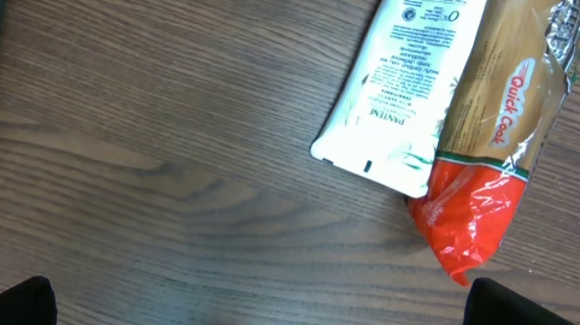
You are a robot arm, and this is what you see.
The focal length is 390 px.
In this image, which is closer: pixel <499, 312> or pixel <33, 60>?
Pixel <499, 312>
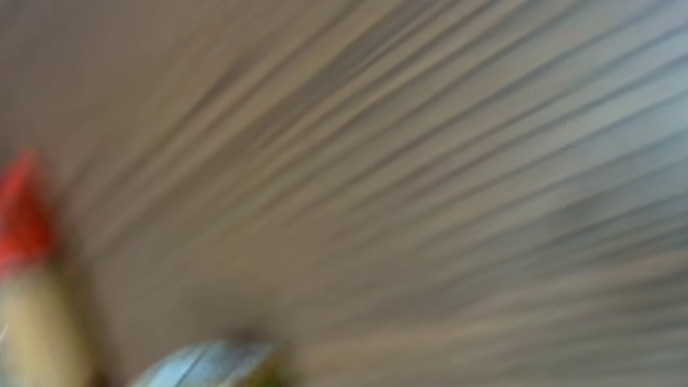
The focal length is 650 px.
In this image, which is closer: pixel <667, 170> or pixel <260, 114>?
Pixel <667, 170>
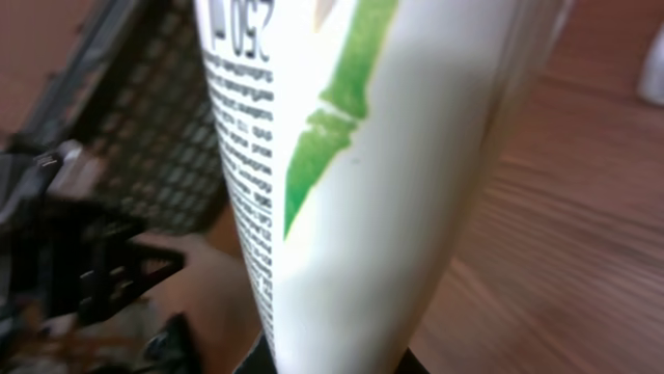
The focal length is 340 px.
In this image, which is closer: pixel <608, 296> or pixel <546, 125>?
Pixel <608, 296>
